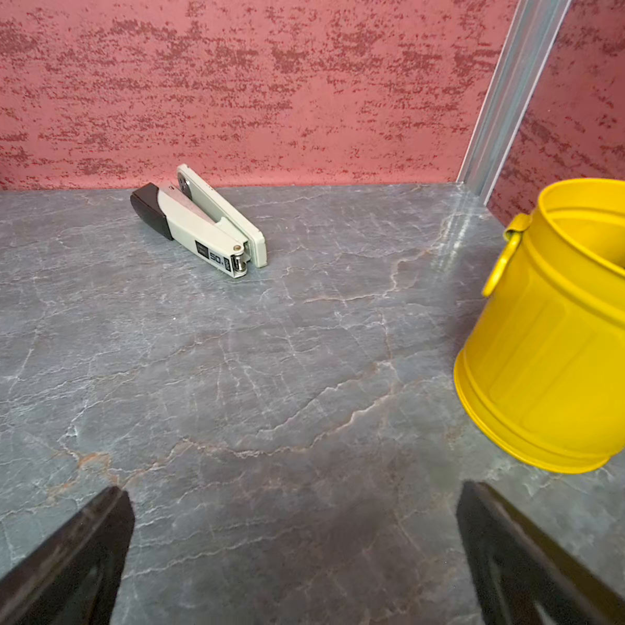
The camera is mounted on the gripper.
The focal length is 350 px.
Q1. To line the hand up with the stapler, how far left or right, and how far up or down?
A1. Before approaching the stapler, the arm must first move 3.4in to the left and 0.6in up.

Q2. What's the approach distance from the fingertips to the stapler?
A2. The remaining forward travel before the fingers are even with the stapler is 9.6in.

